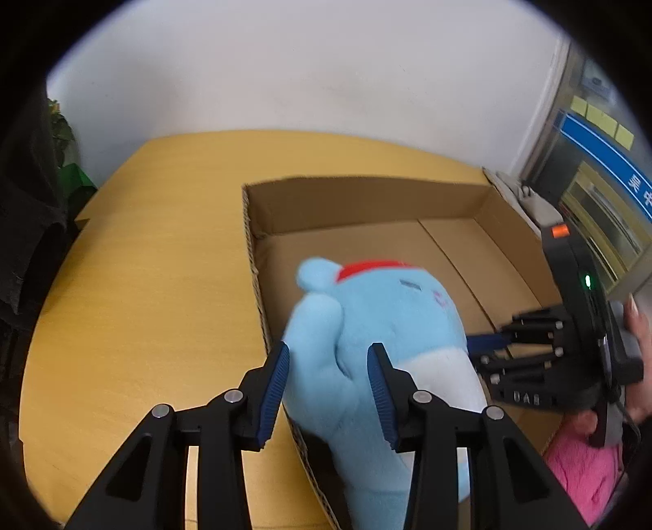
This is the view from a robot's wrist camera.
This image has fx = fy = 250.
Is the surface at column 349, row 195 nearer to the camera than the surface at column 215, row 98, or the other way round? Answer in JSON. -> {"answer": "surface at column 349, row 195"}
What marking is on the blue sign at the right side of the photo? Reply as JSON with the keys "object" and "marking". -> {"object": "blue sign", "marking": "white lettering"}
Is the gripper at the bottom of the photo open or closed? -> The gripper is open, with a gap between its two fingers.
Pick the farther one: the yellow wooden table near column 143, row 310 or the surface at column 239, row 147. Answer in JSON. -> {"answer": "surface at column 239, row 147"}
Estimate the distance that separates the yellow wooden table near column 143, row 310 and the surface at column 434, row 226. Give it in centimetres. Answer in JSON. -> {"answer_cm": 40.9}
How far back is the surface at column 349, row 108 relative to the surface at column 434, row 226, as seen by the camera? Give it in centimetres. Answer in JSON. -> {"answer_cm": 23.5}
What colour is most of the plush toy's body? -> The plush toy is mostly light blue.
